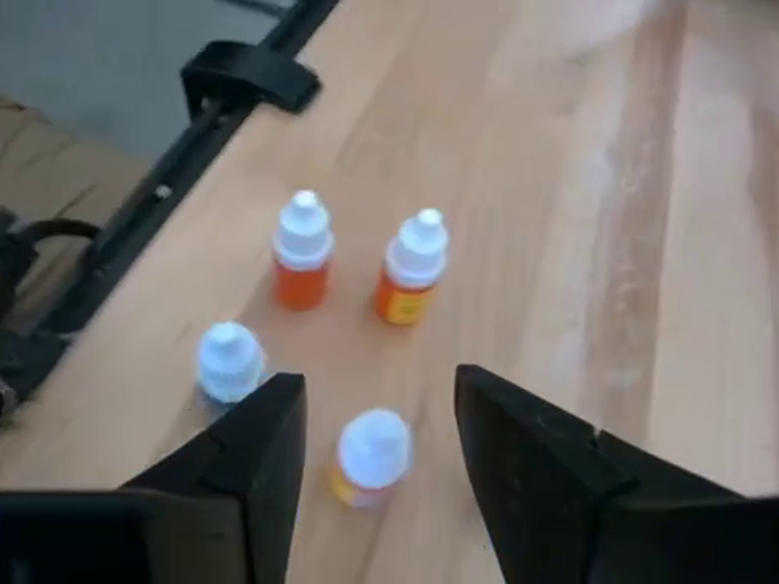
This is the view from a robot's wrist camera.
(1) Judging by the camera view, is the small orange bottle at <302, 244> farther away than 4 centimetres from the gripper's fingertips, straight-line?
Solution: Yes
(2) Is the white-capped dropper bottle at <229, 354> at a distance of more than 8 centimetres from the gripper's fingertips, in a straight line?
Solution: No
